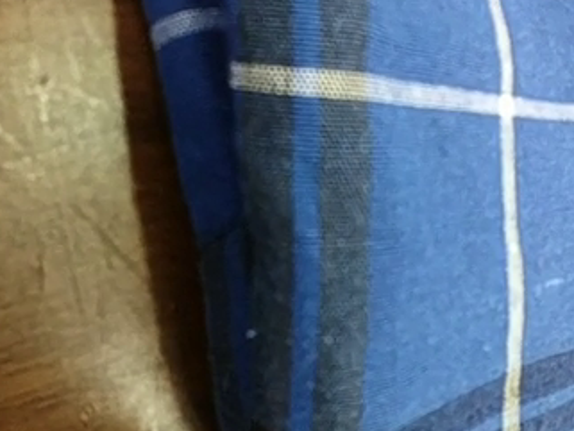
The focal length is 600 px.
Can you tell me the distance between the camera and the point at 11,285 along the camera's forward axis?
74 mm

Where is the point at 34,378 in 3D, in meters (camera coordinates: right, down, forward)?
(-0.035, 0.023, 0.076)

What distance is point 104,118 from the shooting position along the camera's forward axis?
80 mm

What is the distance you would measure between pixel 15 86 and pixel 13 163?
0.010 m

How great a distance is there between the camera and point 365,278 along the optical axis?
7.5 centimetres

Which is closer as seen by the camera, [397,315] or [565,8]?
[397,315]

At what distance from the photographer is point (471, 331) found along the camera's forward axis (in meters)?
0.088

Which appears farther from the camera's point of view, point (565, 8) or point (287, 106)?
point (565, 8)

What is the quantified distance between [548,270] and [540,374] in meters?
0.018

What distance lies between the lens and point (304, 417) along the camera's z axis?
0.244ft

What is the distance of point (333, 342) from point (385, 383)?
0.011 meters

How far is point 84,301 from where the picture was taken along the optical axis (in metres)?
0.080

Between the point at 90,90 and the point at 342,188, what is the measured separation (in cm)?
3.7

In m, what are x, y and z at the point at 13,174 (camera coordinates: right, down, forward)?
(-0.036, -0.006, 0.074)

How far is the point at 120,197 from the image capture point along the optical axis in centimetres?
8.2

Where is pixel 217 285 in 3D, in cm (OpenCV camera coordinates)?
(-0.9, 1.0, 8.1)

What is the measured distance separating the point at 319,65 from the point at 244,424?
0.164ft

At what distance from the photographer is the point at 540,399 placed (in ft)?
0.329

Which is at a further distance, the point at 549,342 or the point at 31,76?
the point at 549,342

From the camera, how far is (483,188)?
8.9 cm

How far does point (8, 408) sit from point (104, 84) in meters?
0.048
